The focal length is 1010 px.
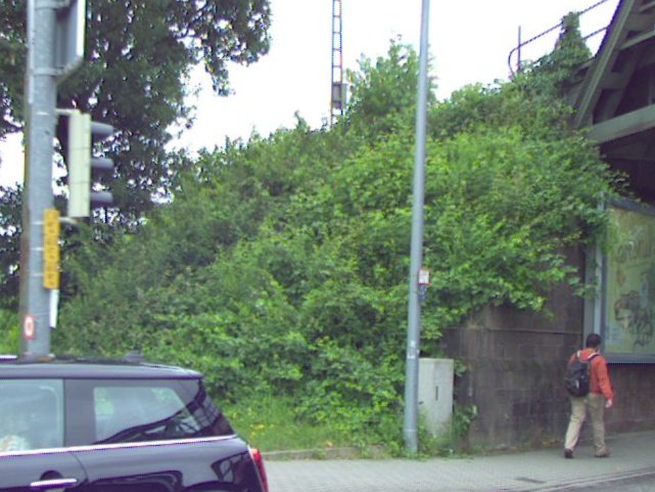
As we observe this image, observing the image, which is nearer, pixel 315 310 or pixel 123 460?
pixel 123 460

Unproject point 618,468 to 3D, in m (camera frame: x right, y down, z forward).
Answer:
(3.74, 2.83, 13.97)

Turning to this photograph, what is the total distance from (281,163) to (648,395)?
8.05 metres

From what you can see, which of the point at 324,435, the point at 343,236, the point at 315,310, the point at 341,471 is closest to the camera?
the point at 341,471

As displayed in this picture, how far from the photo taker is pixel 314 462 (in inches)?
460

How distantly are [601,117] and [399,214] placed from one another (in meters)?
5.77

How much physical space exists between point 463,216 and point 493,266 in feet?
5.03

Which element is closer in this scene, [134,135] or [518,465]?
[518,465]

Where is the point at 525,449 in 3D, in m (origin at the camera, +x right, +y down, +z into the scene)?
(2.81, 2.87, 15.30)

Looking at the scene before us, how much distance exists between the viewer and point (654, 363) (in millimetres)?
20453

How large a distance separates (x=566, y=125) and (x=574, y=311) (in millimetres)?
3895

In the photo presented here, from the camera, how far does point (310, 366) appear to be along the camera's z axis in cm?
1544

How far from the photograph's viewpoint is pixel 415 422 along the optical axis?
44.7ft

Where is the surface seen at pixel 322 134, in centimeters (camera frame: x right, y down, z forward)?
(-17, -221, 2171)

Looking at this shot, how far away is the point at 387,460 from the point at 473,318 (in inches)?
143

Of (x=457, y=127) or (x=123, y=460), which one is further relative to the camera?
(x=457, y=127)

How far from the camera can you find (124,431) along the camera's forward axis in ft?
20.4

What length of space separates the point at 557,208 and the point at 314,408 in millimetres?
5506

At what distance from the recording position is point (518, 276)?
15915 millimetres

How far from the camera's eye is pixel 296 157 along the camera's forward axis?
21.6m

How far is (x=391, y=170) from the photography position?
59.8 ft

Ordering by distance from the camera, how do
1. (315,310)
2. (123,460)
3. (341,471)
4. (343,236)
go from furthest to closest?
(343,236) → (315,310) → (341,471) → (123,460)

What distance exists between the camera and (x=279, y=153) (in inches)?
831
